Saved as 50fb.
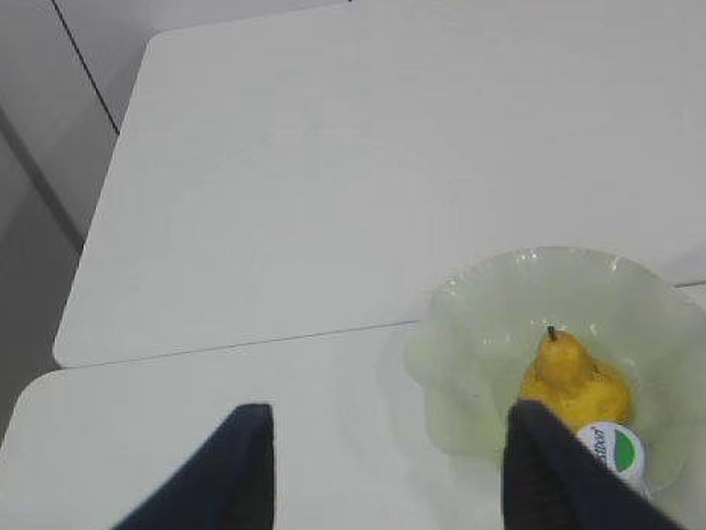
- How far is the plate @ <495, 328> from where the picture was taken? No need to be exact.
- 60 cm.
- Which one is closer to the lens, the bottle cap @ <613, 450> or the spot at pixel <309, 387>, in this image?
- The bottle cap @ <613, 450>.
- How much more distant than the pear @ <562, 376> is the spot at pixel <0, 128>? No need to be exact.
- 68 cm.
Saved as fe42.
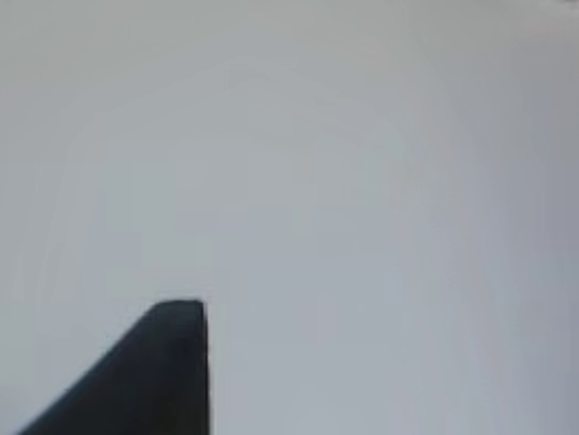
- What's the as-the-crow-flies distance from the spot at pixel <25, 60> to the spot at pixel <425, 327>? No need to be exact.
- 25 cm.
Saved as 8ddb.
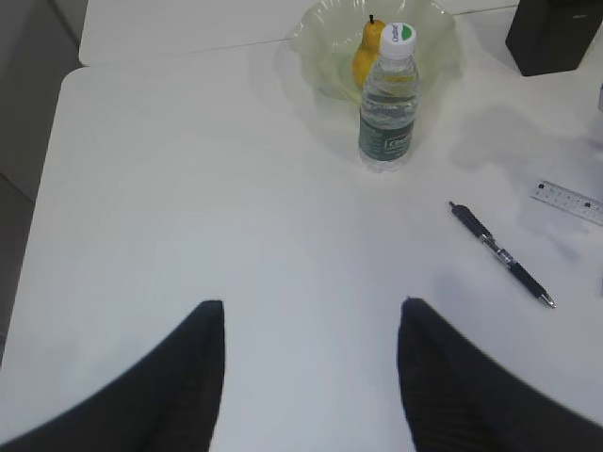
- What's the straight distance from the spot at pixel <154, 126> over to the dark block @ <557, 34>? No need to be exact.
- 52 cm.
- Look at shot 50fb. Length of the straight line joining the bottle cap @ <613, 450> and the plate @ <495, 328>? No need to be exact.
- 27 cm.
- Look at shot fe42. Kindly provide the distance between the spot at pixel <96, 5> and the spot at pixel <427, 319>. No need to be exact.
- 25 cm.
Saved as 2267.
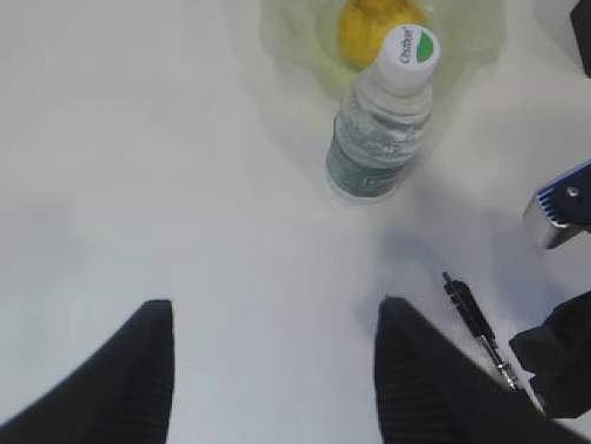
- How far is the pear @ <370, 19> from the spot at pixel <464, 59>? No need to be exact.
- 9 cm.
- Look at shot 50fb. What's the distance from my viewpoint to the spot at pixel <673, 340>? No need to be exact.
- 54 cm.
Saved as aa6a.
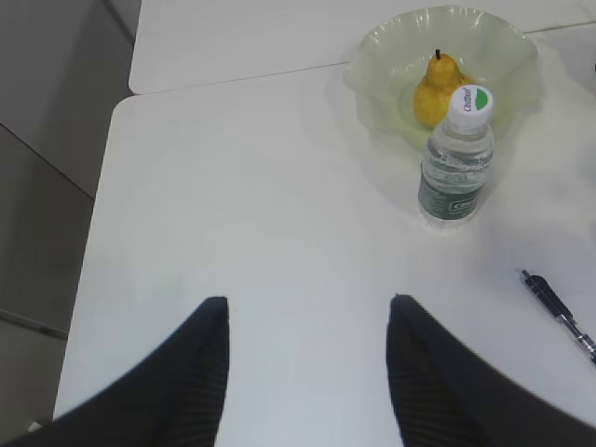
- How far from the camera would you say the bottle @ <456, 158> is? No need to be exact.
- 39 cm.
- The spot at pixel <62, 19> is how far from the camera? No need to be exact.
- 108 cm.
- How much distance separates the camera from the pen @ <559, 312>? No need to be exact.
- 43 cm.
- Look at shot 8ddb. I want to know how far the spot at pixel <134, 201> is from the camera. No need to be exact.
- 56 cm.
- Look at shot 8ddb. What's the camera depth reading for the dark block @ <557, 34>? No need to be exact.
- 56 cm.
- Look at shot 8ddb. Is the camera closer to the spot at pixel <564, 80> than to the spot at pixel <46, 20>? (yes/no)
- Yes.
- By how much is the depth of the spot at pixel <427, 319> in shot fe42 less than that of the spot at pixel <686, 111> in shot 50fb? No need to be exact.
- 30 cm.
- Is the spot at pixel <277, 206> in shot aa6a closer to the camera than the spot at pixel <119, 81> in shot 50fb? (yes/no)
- Yes.
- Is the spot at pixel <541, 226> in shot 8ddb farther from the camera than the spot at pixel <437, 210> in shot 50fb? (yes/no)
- No.
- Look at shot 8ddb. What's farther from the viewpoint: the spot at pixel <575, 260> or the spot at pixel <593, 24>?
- The spot at pixel <593, 24>.
